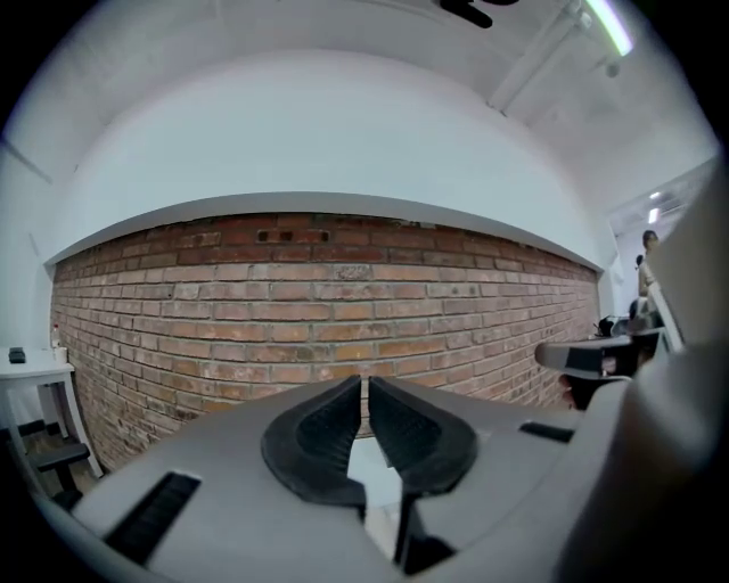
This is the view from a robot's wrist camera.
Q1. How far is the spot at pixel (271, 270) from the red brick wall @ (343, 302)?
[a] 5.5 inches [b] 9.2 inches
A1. [b]

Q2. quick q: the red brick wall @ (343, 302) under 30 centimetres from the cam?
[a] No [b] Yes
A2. [a]

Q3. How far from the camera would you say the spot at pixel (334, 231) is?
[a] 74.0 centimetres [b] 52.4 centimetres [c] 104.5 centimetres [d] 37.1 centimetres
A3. [b]

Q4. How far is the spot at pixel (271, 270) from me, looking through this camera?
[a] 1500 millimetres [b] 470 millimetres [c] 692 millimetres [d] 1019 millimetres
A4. [b]

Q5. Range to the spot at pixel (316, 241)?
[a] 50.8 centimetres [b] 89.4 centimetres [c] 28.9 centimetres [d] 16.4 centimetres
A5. [a]

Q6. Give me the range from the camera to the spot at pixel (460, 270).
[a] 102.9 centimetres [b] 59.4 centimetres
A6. [b]

